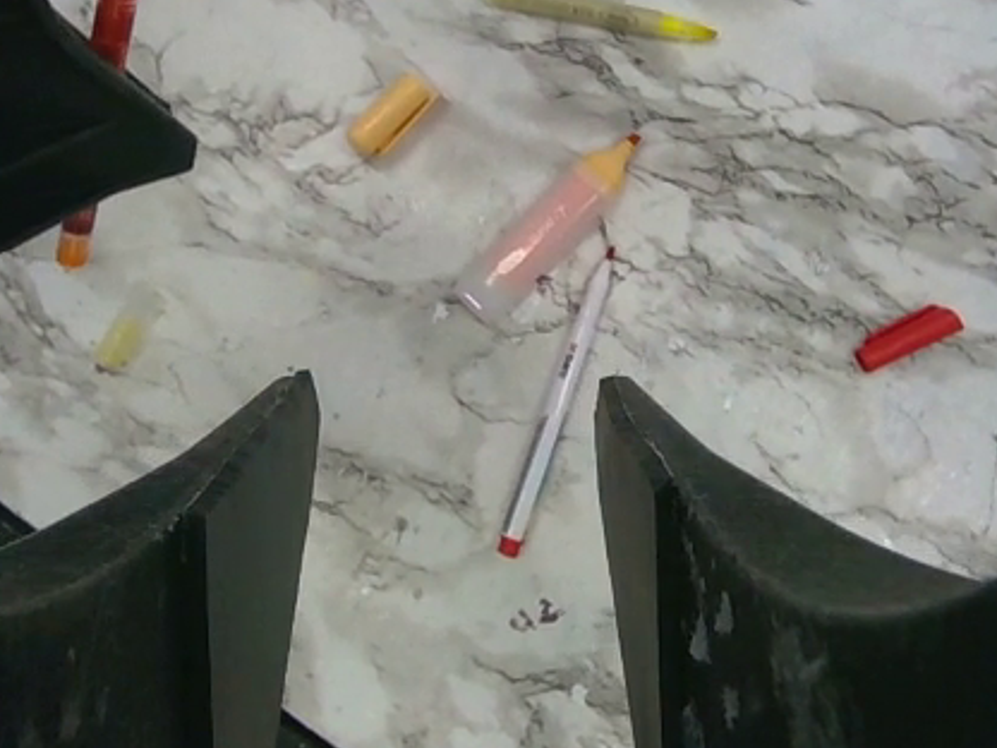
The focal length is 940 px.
Q: If the gripper moved a little to the right in this view, would it get closer to the red cap at (931,324)?
1: yes
2: no
A: 1
Q: Would pulling the red cap at (931,324) to the left bring it closer to the centre of the photo?
1: no
2: yes
A: 2
Q: In the camera's view, which direction should the gripper travel to reach the yellow pen at (617,17), right or left?
1: left
2: right
A: 2
